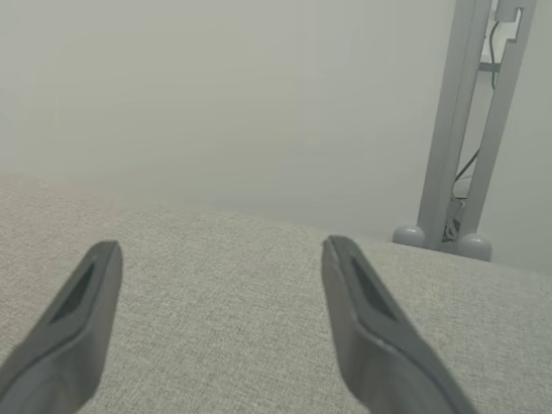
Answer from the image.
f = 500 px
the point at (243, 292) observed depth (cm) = 28
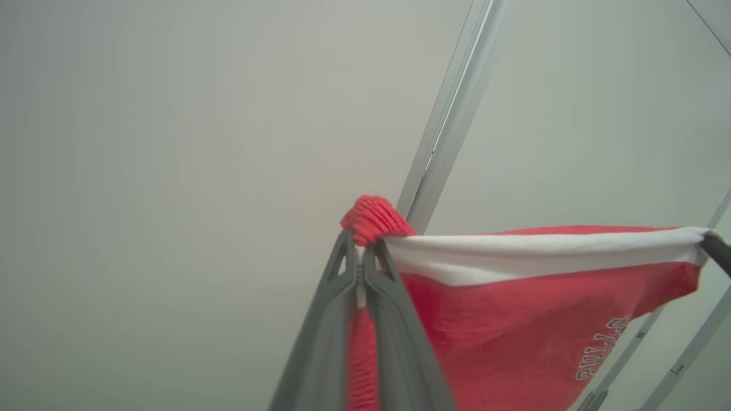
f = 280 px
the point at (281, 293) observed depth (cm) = 43
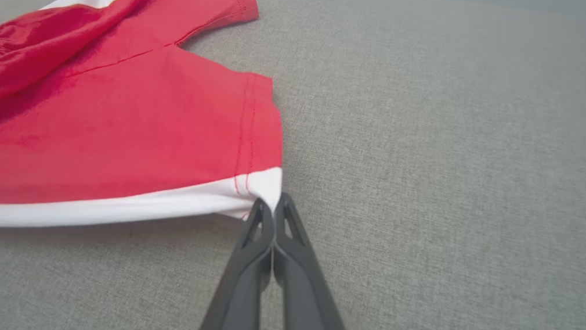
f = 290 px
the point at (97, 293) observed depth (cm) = 14
